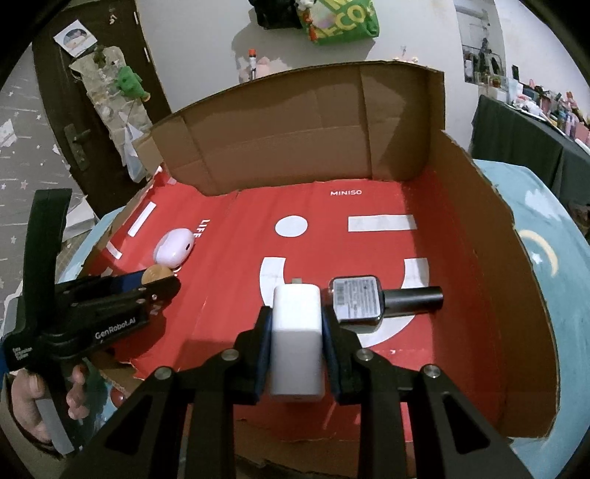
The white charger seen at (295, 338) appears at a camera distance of 0.096 metres.
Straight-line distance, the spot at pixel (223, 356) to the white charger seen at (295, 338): 0.034 metres.
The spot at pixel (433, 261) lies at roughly 0.156 metres from the camera.
